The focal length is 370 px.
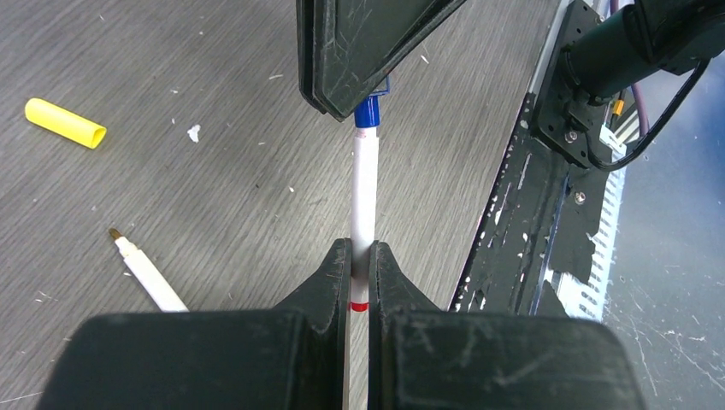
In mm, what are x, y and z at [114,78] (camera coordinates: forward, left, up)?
(199, 135, 70)

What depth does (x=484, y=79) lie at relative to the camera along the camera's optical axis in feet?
1.033

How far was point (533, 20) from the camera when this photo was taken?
14.44 inches

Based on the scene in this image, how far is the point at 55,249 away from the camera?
169mm

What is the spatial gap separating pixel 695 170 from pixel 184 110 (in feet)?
1.678

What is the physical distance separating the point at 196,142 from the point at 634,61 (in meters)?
0.340

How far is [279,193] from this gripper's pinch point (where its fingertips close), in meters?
0.087

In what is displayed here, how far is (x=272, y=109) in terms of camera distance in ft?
0.756

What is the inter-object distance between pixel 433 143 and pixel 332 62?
0.180 meters

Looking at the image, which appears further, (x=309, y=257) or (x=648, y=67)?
(x=648, y=67)

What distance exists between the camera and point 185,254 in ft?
0.623

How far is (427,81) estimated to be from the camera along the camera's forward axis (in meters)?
0.289

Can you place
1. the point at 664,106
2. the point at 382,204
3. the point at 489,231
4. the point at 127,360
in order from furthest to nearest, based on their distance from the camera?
1. the point at 664,106
2. the point at 489,231
3. the point at 382,204
4. the point at 127,360

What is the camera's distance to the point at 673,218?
1.201ft

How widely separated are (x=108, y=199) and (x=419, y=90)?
0.215 m

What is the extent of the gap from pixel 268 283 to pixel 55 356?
96 mm

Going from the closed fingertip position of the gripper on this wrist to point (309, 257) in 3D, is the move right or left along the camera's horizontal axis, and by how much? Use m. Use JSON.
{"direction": "left", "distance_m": 0.028}

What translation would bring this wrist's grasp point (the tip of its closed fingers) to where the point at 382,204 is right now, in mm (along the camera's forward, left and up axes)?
(94, -16, 20)

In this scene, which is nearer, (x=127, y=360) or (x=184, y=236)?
(x=127, y=360)

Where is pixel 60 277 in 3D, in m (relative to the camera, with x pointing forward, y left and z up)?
(0.167, 0.138, -0.032)

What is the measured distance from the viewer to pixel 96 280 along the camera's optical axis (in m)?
0.172

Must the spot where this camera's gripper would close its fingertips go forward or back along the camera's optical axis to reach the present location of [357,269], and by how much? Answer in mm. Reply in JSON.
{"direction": "back", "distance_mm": 23}

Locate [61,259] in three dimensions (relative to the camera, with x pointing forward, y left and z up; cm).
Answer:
(16.9, 13.9, -2.4)

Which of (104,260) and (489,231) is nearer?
(104,260)

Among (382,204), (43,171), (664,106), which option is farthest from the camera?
(664,106)

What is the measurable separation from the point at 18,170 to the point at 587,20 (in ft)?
1.609

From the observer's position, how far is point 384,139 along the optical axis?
0.257 metres
